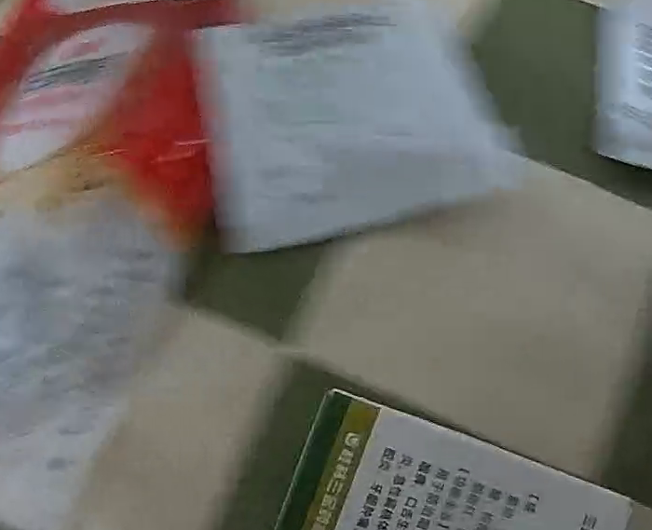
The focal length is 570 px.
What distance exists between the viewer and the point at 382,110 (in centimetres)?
19.6

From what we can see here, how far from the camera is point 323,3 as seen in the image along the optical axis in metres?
0.224

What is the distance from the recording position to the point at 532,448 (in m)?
0.143

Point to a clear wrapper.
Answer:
(10, 344)

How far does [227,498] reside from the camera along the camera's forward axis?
0.153m

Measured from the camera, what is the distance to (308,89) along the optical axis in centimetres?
20.6

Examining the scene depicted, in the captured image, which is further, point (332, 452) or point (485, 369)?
point (485, 369)

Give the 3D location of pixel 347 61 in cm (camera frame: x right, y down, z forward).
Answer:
(0.6, -7.8, 20.8)

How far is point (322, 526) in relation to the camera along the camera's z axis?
10.9cm

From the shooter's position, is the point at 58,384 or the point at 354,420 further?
the point at 58,384

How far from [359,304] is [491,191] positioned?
55 mm

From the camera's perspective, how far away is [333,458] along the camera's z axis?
115 millimetres

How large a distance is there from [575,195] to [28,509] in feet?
0.679

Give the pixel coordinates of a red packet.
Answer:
(87,81)

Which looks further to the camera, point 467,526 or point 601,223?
point 601,223

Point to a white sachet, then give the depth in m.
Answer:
(345, 119), 0.198 m

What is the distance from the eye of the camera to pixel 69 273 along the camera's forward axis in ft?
0.619

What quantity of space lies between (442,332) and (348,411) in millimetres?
53

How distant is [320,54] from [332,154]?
4.9 centimetres

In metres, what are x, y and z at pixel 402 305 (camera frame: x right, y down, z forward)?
(0.023, 0.012, 0.167)
